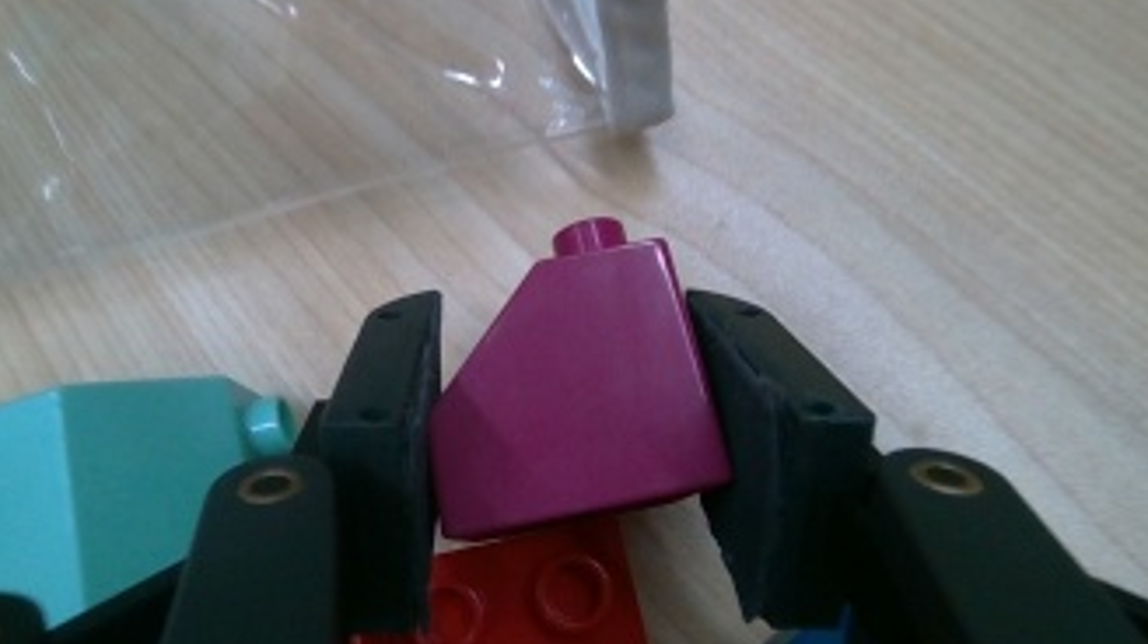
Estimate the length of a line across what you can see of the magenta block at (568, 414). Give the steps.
Actual size ≈ 2.9 cm
Edges: (538, 263), (589, 513)
Size in pixels = √((589 - 538)² + (513 - 263)²) = 255 px
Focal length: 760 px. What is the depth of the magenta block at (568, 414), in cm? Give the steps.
Distance = focal length · actual size / size in pixels = 760 · 2.9 / 255 = 8.6 cm
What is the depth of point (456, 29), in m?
0.148
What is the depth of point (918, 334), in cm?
12.2
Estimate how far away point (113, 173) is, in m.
0.143
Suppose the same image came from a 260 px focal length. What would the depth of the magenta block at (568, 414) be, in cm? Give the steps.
Distance = focal length · actual size / size in pixels = 260 · 2.9 / 255 = 3.0 cm
